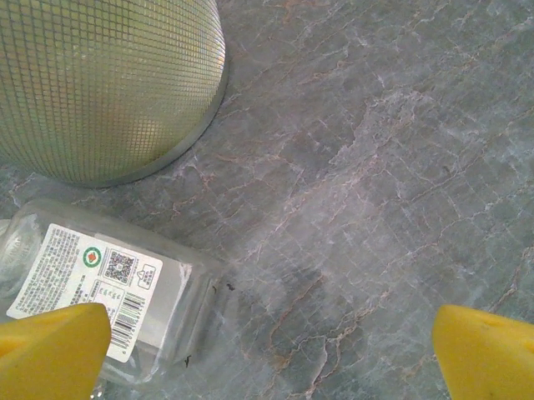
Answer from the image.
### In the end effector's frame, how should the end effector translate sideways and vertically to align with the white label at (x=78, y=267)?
12.1 cm to the left; 5.6 cm down

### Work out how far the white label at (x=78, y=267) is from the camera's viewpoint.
20.3 cm

